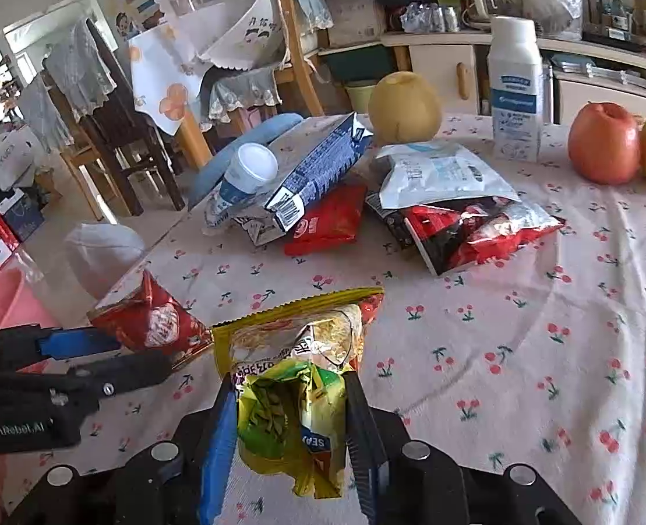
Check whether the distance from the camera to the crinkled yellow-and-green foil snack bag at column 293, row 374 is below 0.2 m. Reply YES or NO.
YES
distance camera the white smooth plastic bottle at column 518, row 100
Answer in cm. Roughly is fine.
It's 26 cm away.
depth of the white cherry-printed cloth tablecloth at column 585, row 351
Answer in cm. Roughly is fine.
The white cherry-printed cloth tablecloth at column 585, row 351 sits about 15 cm away.
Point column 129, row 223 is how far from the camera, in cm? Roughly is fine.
Somewhere near 160 cm.
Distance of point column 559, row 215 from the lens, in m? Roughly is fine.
0.23 m.
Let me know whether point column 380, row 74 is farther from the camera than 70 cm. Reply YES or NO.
YES
